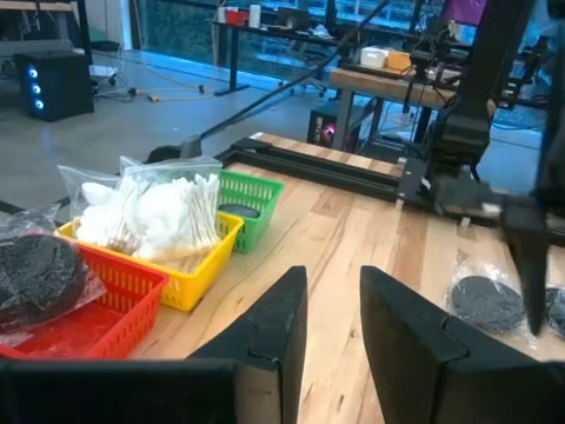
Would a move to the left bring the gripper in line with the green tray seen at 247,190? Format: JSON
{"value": true}
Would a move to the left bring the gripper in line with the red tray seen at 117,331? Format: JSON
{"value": true}
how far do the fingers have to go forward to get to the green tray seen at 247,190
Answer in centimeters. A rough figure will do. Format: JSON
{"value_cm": 41}
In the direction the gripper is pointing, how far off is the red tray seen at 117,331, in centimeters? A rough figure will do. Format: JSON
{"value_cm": 13}
